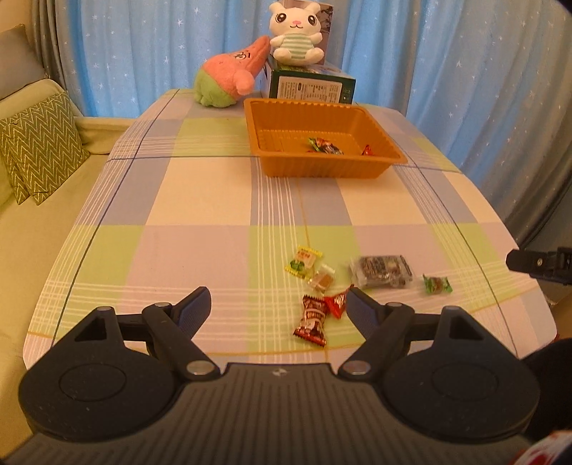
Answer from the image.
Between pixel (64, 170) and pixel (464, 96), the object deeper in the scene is pixel (64, 170).
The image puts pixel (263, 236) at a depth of 34.2 cm.
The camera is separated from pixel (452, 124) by 80.0 cm.
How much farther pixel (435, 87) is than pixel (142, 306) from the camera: 52.7 cm.
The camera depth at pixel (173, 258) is 30.0 cm.
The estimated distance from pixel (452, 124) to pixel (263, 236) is 90.7 cm.
